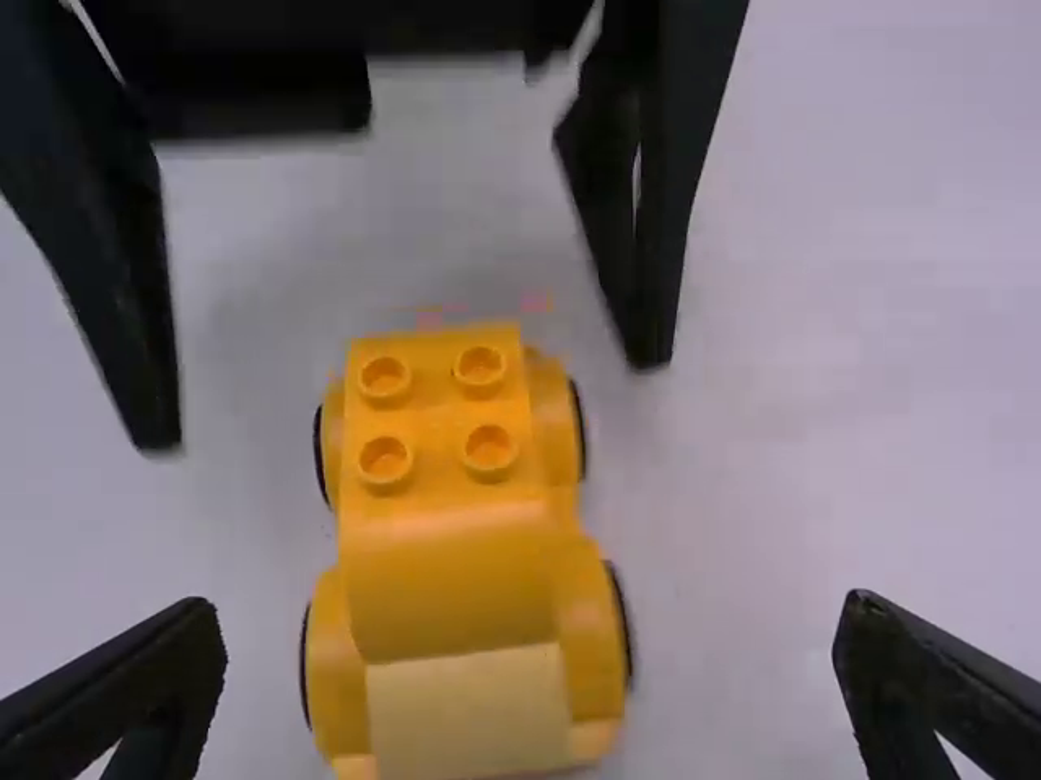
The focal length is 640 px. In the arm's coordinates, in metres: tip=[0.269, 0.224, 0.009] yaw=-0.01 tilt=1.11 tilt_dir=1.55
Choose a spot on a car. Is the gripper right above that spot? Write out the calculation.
Car: pixel (449, 569)
Spot straight below the gripper: (526, 650)
Gap right in the image ≈ -0.012 m
Gap up in the image ≈ 0.009 m
Image right, in the arm's axes = (cos(yaw), sin(yaw)) = (cos(-0.01), sin(-0.01)) = (1.000, -0.010)
Image up, in the arm's axes = (-sin(yaw), cos(yaw)) = (0.010, 1.000)
Move = gap right × image right + gap up × image up = -0.012 × (1.000, -0.010) + 0.009 × (0.010, 1.000) = (-0.012, 0.009) m
Goal = tip + move = (0.269, 0.224) + (-0.012, 0.009) = (0.257, 0.233) m
Distance to move = √((-0.012)² + 0.009²) = 0.015 m
Lined up (within 0.02 m)? 0.015 < 0.02, so yes
